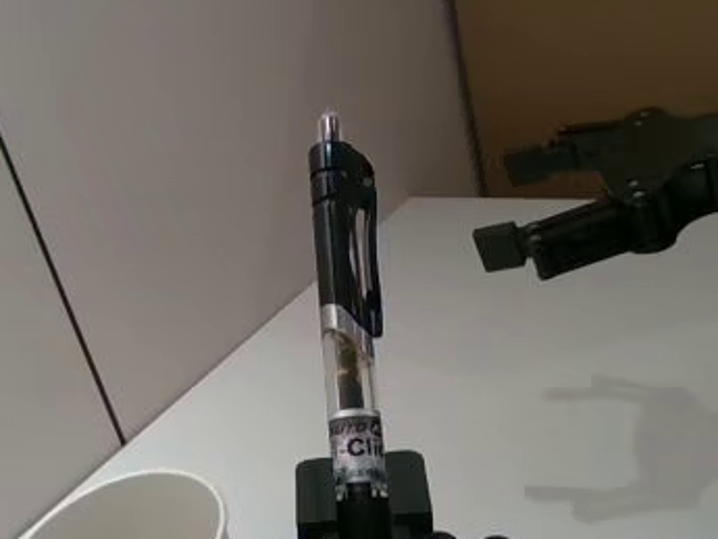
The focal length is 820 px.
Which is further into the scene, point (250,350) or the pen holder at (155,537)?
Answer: Point (250,350).
